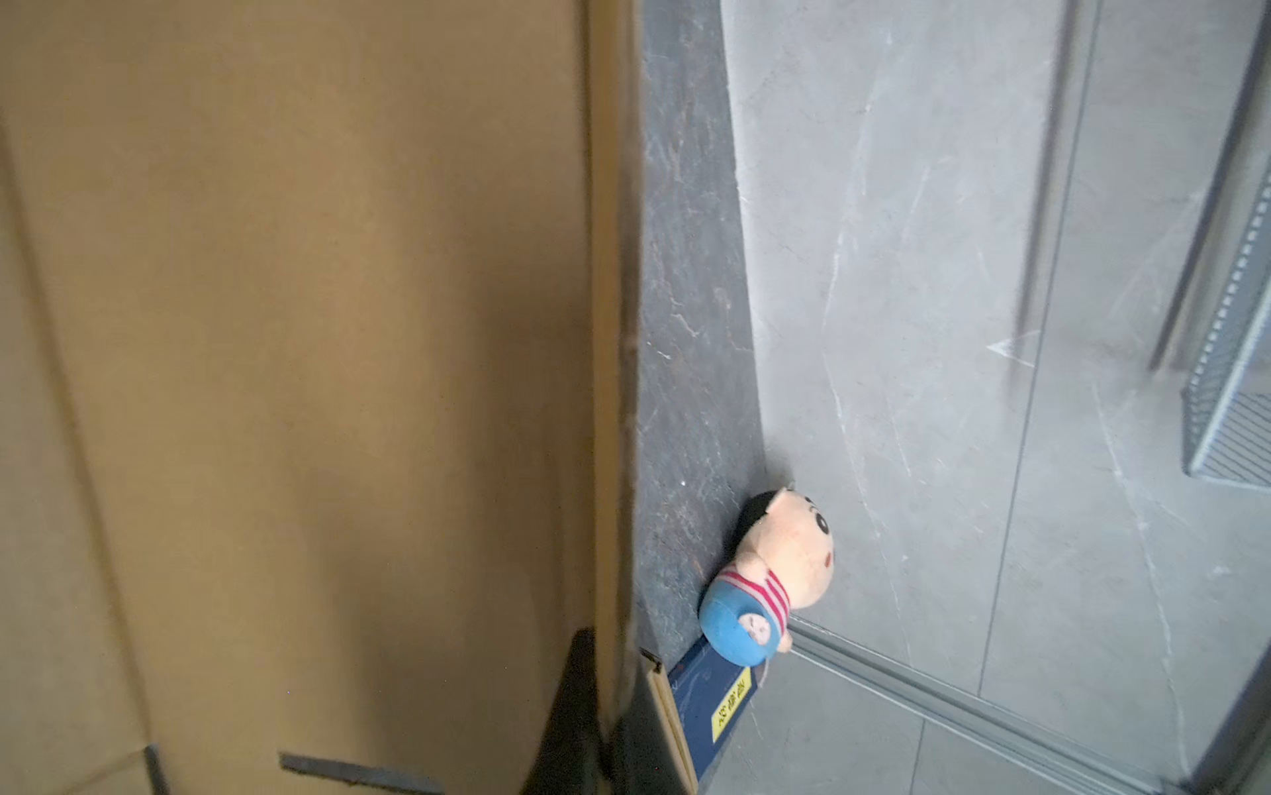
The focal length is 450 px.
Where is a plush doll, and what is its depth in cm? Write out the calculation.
Position in the image: (778, 572)
Edge pixels: (731, 661), (810, 500)
Span in pixels = sqrt((810 - 731)**2 + (661 - 500)**2) = 179 px
True span ~ 16.1 cm
Depth = focal length * true span / span in pixels = 450 * 16.1 / 179 = 40.5 cm
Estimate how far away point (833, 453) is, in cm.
51.2
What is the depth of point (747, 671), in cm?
52.8
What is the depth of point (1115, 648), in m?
0.422
